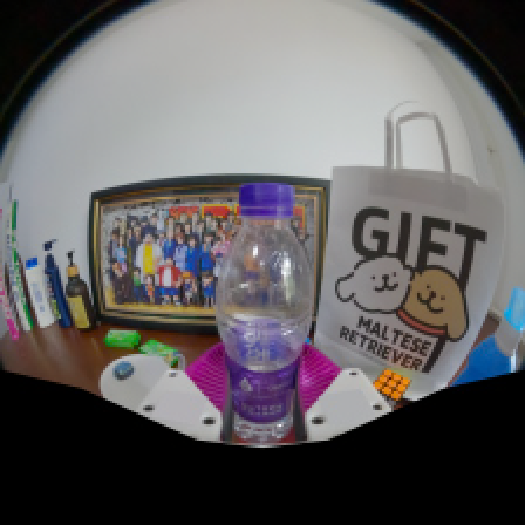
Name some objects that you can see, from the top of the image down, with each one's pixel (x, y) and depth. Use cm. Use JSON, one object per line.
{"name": "framed group photo", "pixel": [158, 249], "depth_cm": 41.1}
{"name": "green candy packet", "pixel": [113, 338], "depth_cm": 32.6}
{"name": "orange puzzle cube", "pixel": [392, 385], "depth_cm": 20.1}

